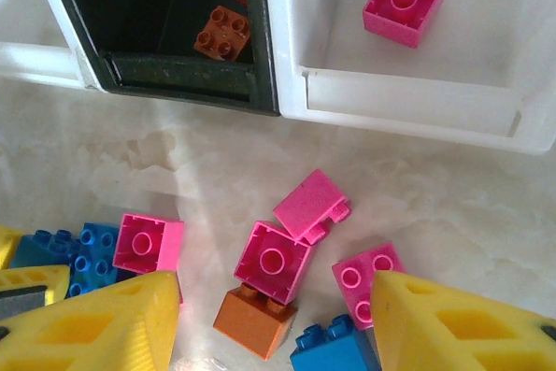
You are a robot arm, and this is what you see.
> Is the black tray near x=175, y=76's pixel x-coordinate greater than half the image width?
No
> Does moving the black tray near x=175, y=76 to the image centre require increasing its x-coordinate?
Yes
